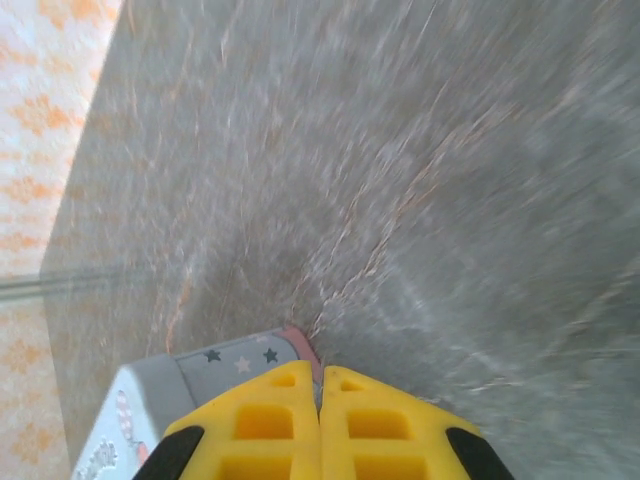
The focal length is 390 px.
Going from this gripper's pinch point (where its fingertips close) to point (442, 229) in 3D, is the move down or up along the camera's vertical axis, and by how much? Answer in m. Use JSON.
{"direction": "up", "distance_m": 0.038}

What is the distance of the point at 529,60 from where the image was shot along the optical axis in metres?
0.108

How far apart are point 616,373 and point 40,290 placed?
2.756 ft

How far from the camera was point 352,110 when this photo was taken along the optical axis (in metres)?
0.154

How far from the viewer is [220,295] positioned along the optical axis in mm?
234

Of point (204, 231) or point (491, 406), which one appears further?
point (204, 231)

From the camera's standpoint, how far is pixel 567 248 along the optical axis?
10.4 centimetres

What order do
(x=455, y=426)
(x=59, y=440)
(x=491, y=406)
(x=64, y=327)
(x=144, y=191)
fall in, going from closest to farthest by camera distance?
1. (x=455, y=426)
2. (x=491, y=406)
3. (x=144, y=191)
4. (x=64, y=327)
5. (x=59, y=440)

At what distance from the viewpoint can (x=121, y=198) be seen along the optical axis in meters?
0.350

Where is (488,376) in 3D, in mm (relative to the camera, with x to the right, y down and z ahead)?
(51, 44, 121)

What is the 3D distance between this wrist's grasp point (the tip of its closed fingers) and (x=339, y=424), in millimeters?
28

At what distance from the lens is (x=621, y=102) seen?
0.094 meters

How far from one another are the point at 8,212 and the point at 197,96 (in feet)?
1.488

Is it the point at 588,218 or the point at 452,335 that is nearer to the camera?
the point at 588,218

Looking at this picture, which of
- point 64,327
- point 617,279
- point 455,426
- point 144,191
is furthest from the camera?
point 64,327

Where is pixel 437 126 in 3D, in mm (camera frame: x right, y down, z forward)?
(38, -37, 129)

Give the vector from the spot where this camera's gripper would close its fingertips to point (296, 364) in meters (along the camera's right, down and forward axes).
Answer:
(-0.007, -0.006, -0.004)

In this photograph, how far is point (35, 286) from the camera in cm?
69.5

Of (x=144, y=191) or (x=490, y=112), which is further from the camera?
(x=144, y=191)

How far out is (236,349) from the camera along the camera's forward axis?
161mm

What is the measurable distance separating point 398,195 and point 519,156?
0.043 meters

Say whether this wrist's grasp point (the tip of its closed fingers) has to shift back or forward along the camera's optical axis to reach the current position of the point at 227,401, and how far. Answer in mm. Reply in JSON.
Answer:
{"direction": "back", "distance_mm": 21}

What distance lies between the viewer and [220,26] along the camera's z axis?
0.720ft

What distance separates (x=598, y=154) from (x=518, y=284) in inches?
1.58

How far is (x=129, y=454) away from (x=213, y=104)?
18.0 centimetres

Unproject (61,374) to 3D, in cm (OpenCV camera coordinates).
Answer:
(-39.4, 20.7, 58.1)
